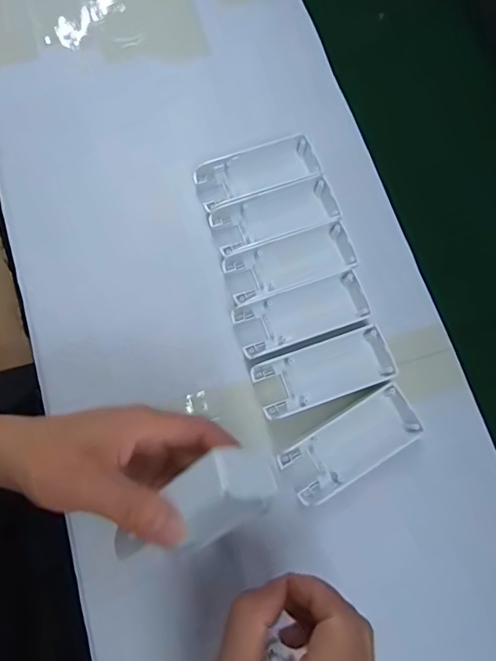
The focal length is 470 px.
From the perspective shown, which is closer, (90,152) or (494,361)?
(90,152)

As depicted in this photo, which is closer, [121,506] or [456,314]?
[121,506]

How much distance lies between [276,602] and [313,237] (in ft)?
0.919

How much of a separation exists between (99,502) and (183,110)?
0.386m

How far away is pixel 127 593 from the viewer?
1.272 ft

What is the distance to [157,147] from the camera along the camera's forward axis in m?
0.469

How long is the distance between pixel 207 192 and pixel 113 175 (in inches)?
4.40

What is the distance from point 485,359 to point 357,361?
0.661 ft

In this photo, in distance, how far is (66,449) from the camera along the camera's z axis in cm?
27.0

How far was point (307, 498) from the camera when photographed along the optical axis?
14.70 inches

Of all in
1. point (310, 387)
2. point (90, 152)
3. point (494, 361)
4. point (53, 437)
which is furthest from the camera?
point (494, 361)

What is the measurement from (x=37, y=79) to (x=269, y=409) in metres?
0.384

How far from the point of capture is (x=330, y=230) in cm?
42.0

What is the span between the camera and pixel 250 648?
0.868 ft

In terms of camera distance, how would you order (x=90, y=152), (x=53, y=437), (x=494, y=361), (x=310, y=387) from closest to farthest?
(x=53, y=437)
(x=310, y=387)
(x=90, y=152)
(x=494, y=361)

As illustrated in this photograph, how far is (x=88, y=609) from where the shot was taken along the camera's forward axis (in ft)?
1.225

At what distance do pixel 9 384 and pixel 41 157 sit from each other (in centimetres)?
22.5

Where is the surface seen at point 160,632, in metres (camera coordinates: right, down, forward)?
(-0.070, 0.233, 0.385)

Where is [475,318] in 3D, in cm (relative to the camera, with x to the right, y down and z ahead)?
(23.9, -1.6, 52.2)

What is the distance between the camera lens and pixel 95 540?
389 mm

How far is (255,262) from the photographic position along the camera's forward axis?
410 millimetres

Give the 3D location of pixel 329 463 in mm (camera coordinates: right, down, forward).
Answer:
(63, 103, 389)

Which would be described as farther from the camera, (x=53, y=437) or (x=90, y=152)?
(x=90, y=152)
